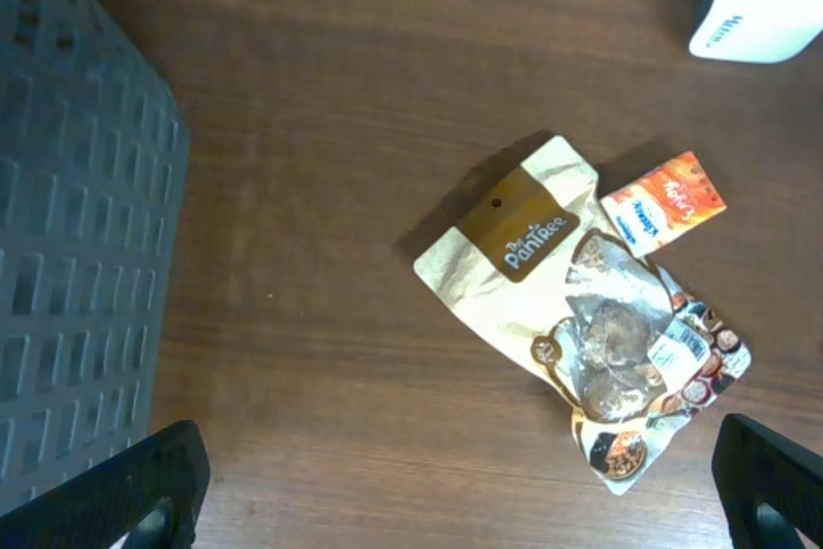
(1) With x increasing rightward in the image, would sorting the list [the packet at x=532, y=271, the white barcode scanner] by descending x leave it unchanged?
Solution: No.
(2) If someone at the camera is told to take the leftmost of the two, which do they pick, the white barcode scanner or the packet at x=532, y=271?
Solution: The packet.
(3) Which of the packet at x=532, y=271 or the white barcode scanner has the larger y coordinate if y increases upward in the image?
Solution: The white barcode scanner.
